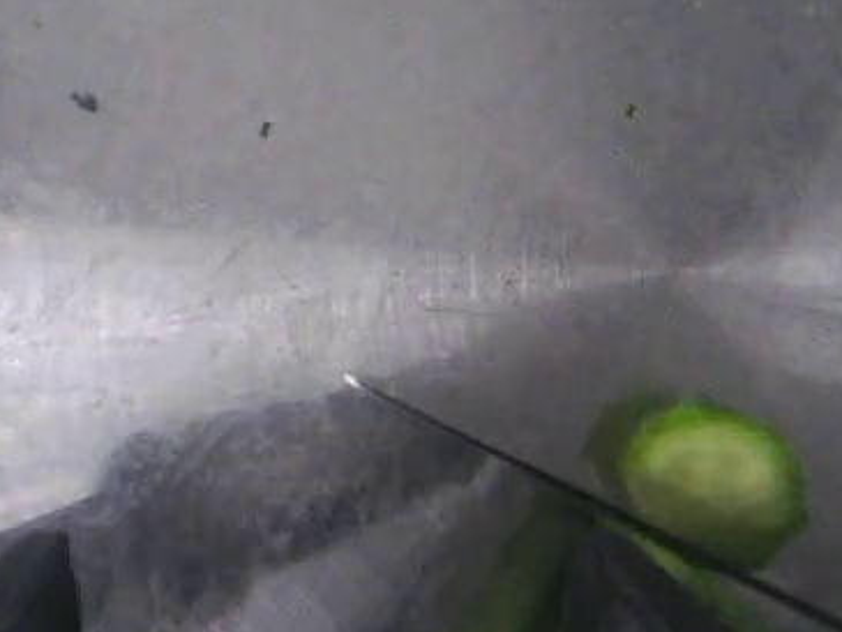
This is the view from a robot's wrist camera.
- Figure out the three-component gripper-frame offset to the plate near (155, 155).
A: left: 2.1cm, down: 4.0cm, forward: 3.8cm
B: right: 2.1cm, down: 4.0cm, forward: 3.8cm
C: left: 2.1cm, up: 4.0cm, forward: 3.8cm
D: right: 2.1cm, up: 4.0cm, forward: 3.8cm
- C
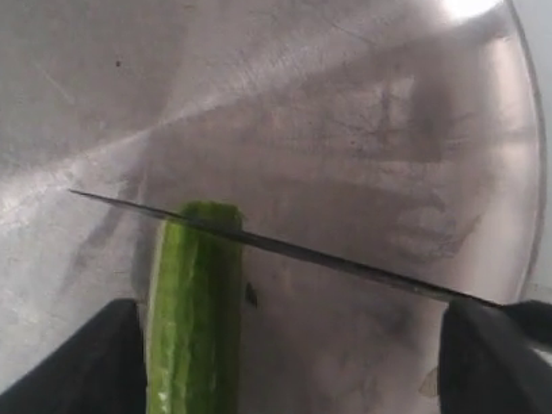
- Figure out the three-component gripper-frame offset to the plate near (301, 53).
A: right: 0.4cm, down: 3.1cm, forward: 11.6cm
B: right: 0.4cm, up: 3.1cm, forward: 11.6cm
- B
